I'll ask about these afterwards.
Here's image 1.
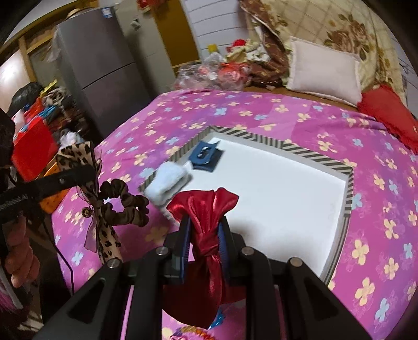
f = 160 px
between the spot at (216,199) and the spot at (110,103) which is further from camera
the spot at (110,103)
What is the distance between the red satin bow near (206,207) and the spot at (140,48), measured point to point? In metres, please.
roughly 1.838 meters
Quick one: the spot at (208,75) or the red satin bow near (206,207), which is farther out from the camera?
the spot at (208,75)
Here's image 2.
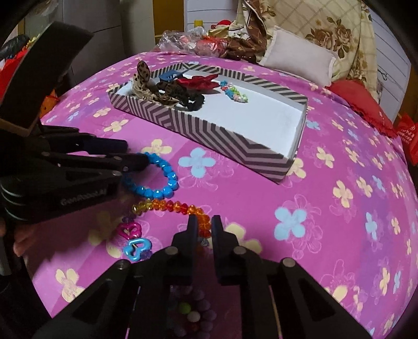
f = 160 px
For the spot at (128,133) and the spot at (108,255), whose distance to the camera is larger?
the spot at (128,133)
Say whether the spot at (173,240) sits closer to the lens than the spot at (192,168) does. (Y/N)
Y
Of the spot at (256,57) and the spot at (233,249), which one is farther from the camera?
the spot at (256,57)
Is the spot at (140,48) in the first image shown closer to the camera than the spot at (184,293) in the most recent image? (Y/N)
N
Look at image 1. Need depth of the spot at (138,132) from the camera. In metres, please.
roughly 0.561 meters
